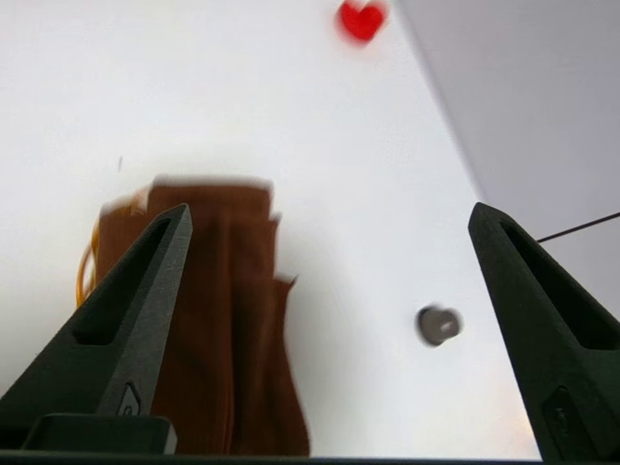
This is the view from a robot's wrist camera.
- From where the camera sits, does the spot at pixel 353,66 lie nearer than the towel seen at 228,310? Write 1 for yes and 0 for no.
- 0
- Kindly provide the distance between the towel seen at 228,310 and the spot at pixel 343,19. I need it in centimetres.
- 41.2 cm
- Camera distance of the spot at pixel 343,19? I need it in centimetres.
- 50.9 cm
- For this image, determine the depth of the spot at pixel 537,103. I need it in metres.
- 0.429 m
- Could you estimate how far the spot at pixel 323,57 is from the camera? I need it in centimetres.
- 49.0 cm
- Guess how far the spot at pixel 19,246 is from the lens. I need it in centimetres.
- 26.2 cm
